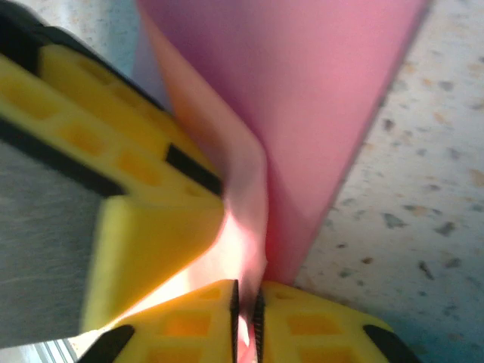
Q: how far are the fingertips from the pink paper at 303,68 (m)? Just the number.
0.068
